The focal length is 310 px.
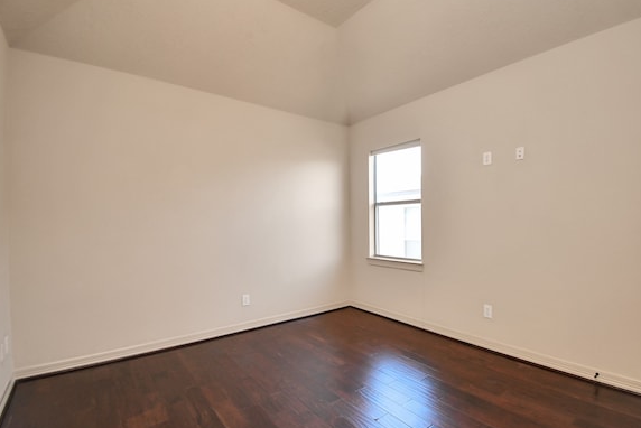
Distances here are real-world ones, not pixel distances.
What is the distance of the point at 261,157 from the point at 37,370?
2.60 meters

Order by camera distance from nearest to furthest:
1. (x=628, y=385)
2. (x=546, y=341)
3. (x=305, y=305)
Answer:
(x=628, y=385) < (x=546, y=341) < (x=305, y=305)

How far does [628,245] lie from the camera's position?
205 cm

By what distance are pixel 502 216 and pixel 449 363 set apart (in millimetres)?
1318

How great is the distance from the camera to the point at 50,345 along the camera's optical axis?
2434 millimetres

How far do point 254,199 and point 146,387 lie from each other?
192 cm

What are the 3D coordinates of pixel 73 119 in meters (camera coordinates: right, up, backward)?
(-1.98, 0.76, -2.54)

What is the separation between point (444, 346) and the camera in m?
2.85

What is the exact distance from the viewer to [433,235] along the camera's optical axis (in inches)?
126

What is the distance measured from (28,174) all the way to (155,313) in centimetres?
146

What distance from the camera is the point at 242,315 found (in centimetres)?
334

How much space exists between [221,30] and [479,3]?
205cm

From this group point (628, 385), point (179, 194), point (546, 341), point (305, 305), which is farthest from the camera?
point (305, 305)

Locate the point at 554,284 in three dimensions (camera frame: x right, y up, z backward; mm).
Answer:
(1814, -543, -2374)

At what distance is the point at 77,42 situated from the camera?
242 centimetres

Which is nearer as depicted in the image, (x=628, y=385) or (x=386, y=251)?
(x=628, y=385)

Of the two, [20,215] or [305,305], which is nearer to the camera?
[20,215]

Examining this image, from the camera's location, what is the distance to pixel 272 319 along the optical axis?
140 inches

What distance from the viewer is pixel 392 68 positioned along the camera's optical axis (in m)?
3.14

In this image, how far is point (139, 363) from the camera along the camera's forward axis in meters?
2.62

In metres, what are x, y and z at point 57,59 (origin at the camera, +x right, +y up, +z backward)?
(-2.04, 1.20, -2.47)

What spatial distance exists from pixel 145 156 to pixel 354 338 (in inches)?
103

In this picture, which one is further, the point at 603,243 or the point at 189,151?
the point at 189,151
